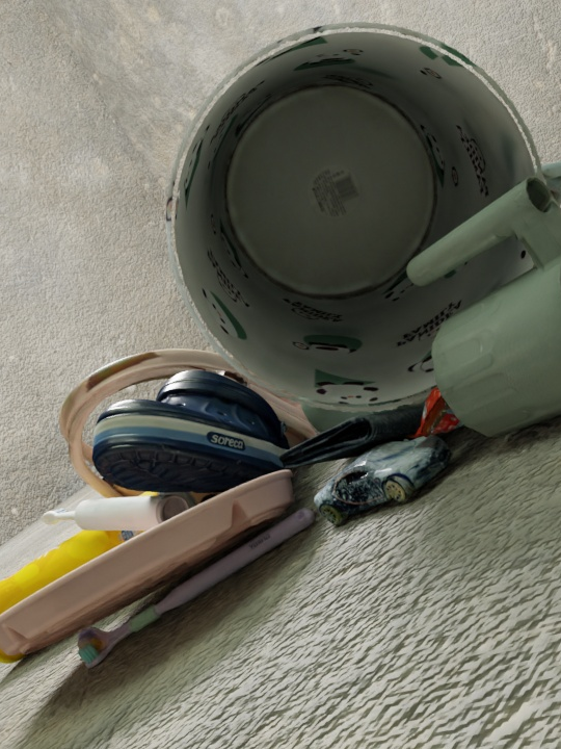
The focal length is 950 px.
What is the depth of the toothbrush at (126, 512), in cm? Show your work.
Edge pixels: (42, 517), (190, 507)
Physical size parallel to the image plane ~ 12.0 cm
Apparent size = sqrt((190 - 42)**2 + (517 - 507)**2) = 148 px
Distance from the camera = focal length * physical size / apparent size = 950 * 12.0 / 148 = 77.0 cm
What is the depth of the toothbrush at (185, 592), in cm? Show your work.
Edge pixels: (79, 655), (305, 507)
Physical size parallel to the image plane ~ 18.7 cm
Apparent size = sqrt((305 - 79)**2 + (655 - 507)**2) = 270 px
Distance from the camera = focal length * physical size / apparent size = 950 * 18.7 / 270 = 65.8 cm
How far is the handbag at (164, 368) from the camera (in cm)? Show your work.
Edge pixels: (78, 474), (299, 405)
Physical size parallel to the image plane ~ 20.7 cm
Apparent size = sqrt((299 - 78)**2 + (474 - 405)**2) = 232 px
Distance from the camera = focal length * physical size / apparent size = 950 * 20.7 / 232 = 84.8 cm
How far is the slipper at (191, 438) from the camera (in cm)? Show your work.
Edge pixels: (97, 472), (270, 405)
Physical size parallel to the image plane ~ 14.3 cm
Apparent size = sqrt((270 - 97)**2 + (472 - 405)**2) = 186 px
Distance from the camera = focal length * physical size / apparent size = 950 * 14.3 / 186 = 73.0 cm
